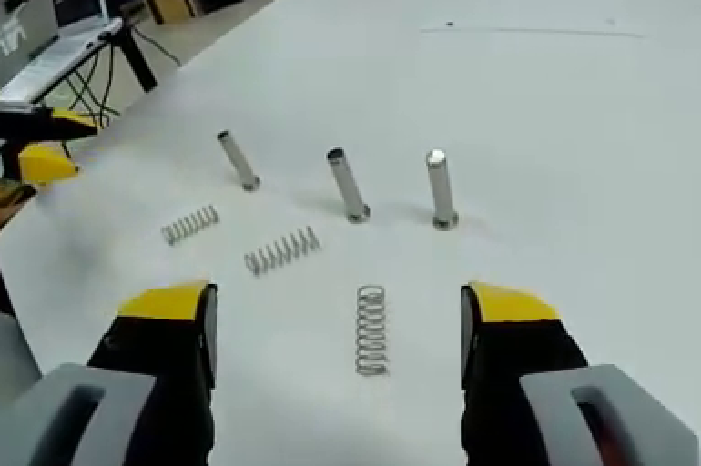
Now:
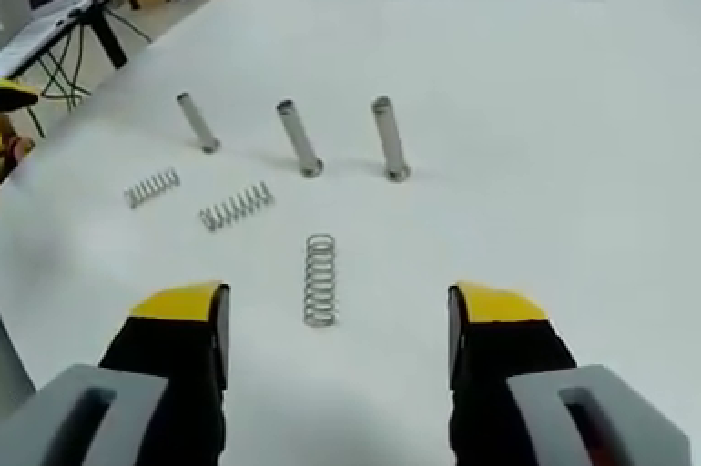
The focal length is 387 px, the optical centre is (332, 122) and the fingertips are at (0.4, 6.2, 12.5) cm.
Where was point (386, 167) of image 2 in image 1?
[435, 215]
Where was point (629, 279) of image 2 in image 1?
[667, 325]
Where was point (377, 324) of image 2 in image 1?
[425, 372]
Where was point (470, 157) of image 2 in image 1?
[517, 205]
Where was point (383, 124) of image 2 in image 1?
[437, 177]
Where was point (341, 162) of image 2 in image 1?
[387, 207]
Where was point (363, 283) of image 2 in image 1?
[412, 333]
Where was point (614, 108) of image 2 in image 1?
[653, 152]
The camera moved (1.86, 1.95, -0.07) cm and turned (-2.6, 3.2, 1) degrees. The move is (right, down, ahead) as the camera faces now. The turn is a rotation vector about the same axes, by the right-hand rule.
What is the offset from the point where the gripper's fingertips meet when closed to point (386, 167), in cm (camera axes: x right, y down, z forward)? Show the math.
Same point in image 1: (435, 215)
Lens distortion: too large to triangulate
Depth ≈ 24.4 cm
Right of the camera = (x - centre x) · depth / focal length = (386 - 332) · 24.4 / 387 = 3.4 cm
Down from the camera = (y - centre y) · depth / focal length = (167 - 122) · 24.4 / 387 = 2.8 cm
From the fingertips = (right, down, depth) - fingertips = (3.4, 2.8, 24.4) - (0.4, 6.2, 12.5) = (3.0, -3.4, 11.9) cm
Between the fingers? no
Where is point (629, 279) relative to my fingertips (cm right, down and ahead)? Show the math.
Same point in image 1: (667, 325)
Lens distortion: too large to triangulate
Depth ≈ 13.9 cm
Right of the camera ≈ 14.9 cm
Down from the camera ≈ 7.9 cm
From the fingertips = (right, down, depth) - fingertips = (14.9, 7.9, 13.9) - (0.4, 6.2, 12.5) = (14.5, 1.7, 1.4) cm
Between the fingers? no
